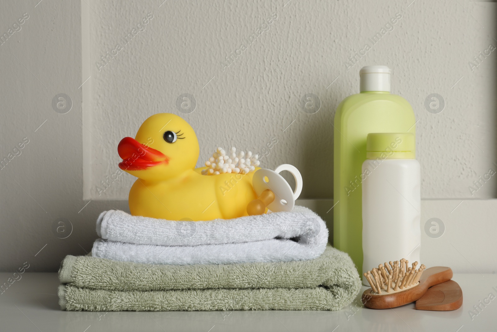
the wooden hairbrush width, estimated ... 4.0cm
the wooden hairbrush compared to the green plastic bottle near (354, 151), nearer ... The wooden hairbrush
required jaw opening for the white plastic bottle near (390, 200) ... 5.9cm
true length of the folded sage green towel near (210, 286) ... 26.8cm
